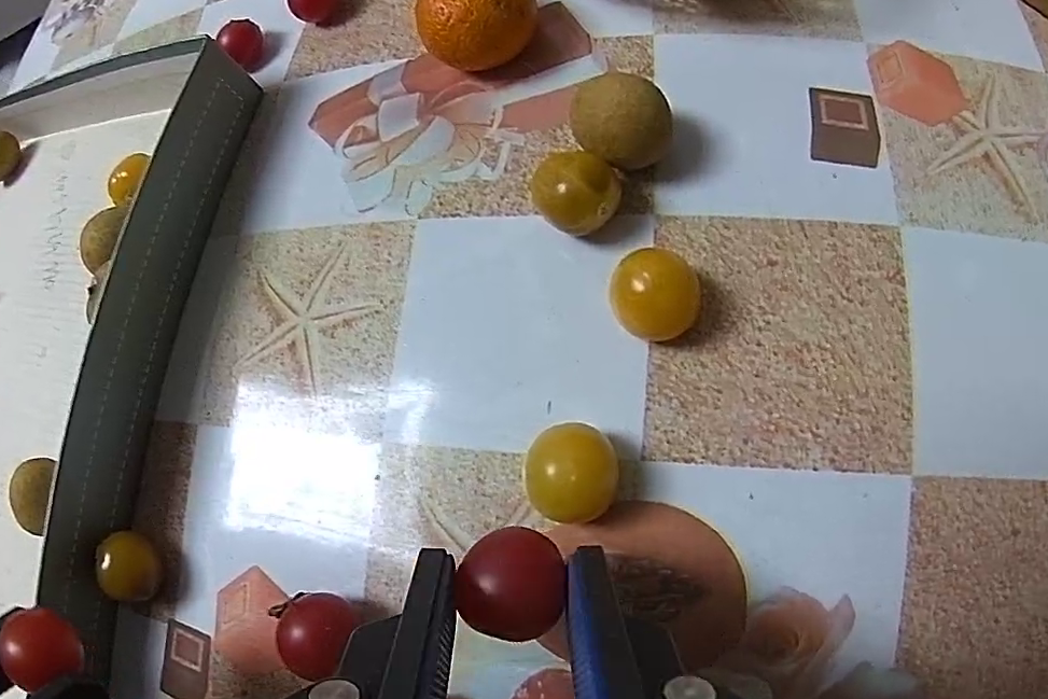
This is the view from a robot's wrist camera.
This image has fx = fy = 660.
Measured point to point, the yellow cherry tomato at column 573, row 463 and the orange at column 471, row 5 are 129mm apart.
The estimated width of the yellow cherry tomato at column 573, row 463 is 20mm.
